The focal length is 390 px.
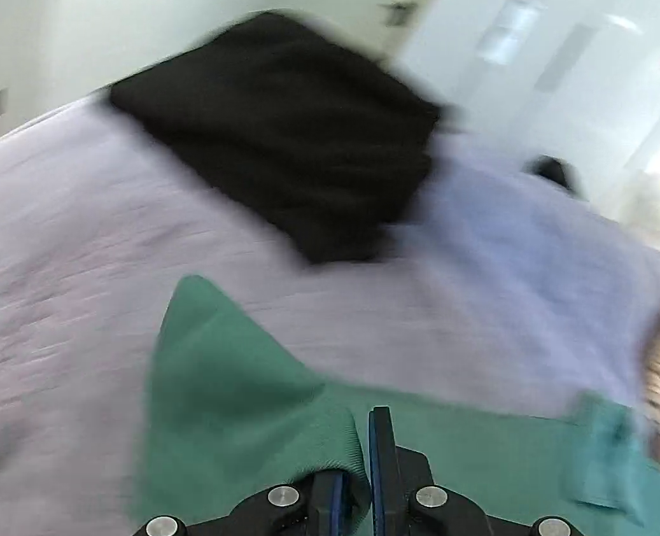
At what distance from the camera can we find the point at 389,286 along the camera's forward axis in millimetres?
430

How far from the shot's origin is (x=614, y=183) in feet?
5.491

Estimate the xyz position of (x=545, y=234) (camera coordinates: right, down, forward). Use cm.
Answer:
(34.4, -6.2, 56.5)

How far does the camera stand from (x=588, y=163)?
1.691m

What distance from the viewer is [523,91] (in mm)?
1654

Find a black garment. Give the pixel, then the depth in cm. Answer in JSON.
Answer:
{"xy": [286, 137], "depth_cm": 40.0}

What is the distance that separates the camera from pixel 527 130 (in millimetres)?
1737

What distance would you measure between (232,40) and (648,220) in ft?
6.990

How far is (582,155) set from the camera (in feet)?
5.524

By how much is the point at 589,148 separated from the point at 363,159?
185.7 cm

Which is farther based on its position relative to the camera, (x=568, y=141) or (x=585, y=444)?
(x=568, y=141)

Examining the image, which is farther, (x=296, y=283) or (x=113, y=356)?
(x=296, y=283)

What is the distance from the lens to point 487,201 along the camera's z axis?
21.99 inches

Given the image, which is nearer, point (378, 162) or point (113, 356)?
point (113, 356)

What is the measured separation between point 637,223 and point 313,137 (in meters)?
2.064

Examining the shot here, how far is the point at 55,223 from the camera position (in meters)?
0.266

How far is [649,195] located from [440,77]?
1263 millimetres

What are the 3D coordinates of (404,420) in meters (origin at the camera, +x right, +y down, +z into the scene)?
(0.059, 0.122, 0.296)
